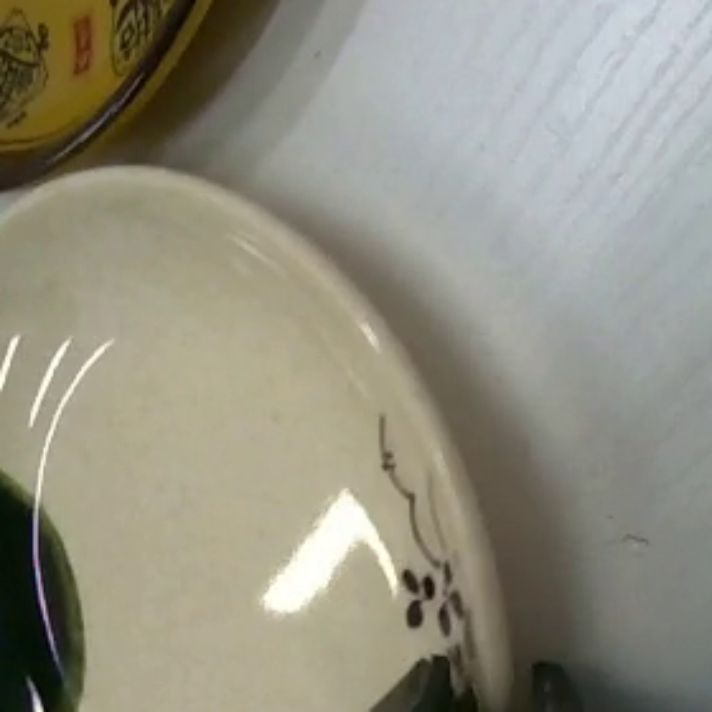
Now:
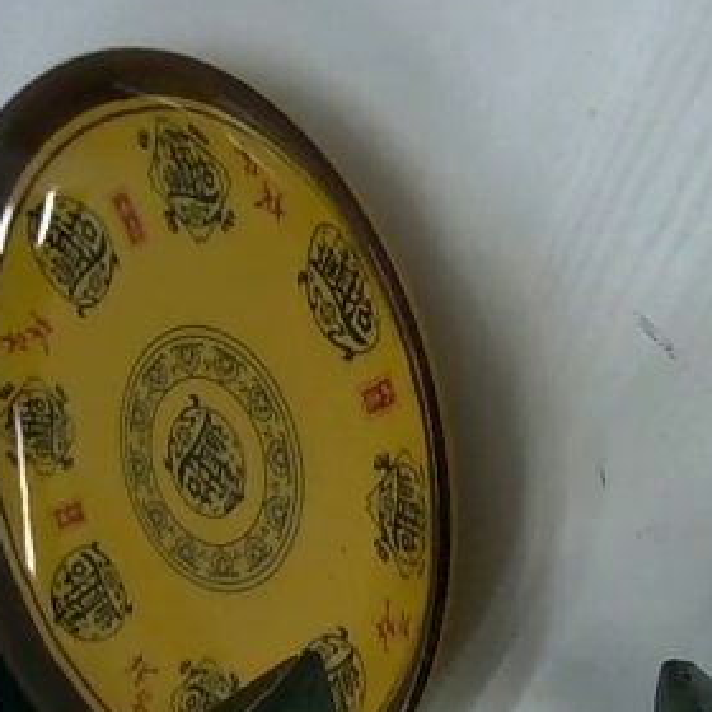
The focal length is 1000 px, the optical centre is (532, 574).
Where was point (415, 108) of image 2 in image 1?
out of view
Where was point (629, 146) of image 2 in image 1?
out of view
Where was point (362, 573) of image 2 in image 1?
out of view
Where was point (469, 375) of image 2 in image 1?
out of view
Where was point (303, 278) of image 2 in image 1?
out of view
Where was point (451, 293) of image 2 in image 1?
out of view
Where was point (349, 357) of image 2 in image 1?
out of view
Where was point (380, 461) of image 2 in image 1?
out of view
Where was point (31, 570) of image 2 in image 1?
out of view
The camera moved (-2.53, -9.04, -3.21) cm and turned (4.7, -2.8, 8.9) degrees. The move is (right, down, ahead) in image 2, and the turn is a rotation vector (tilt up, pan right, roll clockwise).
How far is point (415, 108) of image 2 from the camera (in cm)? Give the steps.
In image 1: out of view, so can't triangulate
Estimated depth ≈ 16.2 cm
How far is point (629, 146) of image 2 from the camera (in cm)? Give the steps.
In image 1: out of view, so can't triangulate
Estimated depth ≈ 14.5 cm
